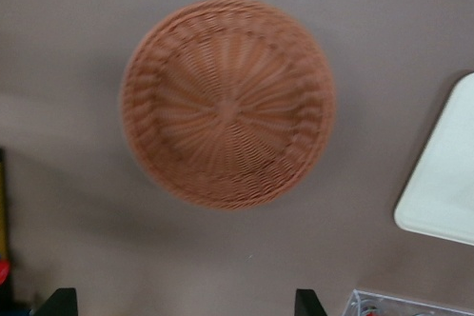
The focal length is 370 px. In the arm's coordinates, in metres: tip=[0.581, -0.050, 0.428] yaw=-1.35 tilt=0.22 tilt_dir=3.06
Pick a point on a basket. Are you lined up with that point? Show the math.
Basket: pixel (227, 115)
Spot straight below the gripper: (224, 109)
Error right in the image: about 0.005 m
Error up in the image: about -0.008 m
Image right, in the arm's axes = (cos(yaw), sin(yaw)) = (cos(-1.35), sin(-1.35)) = (0.219, -0.976)
Image up, in the arm's axes = (-sin(yaw), cos(yaw)) = (0.976, 0.219)
Move = error right * image right + error up * image up = 0.005 * (0.219, -0.976) + (-0.008) * (0.976, 0.219) = (-0.007, -0.007) m
Target = tip + move = (0.581, -0.050) + (-0.007, -0.007) = (0.574, -0.057) m
Distance to move = sqrt((-0.007)^2 + (-0.007)^2) = 0.010 m
Lined up (within 0.02 m)? 0.010 < 0.02, so yes
